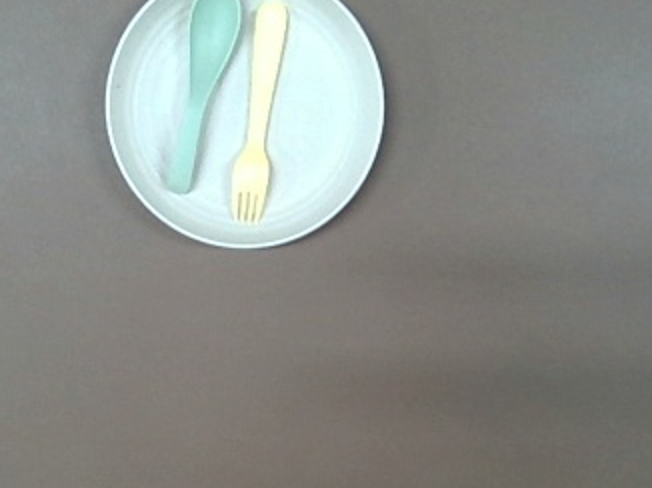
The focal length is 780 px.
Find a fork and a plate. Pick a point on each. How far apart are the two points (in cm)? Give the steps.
Fork: at (253, 171), depth ≈ 57.6 cm
Plate: at (327, 109), depth ≈ 57.4 cm
Offset across the image ≈ 7.1 cm
Depth offset = 57.6 − 57.4 = 0.2 cm
Distance = √(offset across the image² + depth offset²) = √(7.1² + 0.2²) = 7.1 cm
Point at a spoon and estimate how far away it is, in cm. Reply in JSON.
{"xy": [217, 9], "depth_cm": 54.6}
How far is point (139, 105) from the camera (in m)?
0.573
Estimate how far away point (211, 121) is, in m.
0.576
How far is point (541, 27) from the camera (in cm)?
56.5
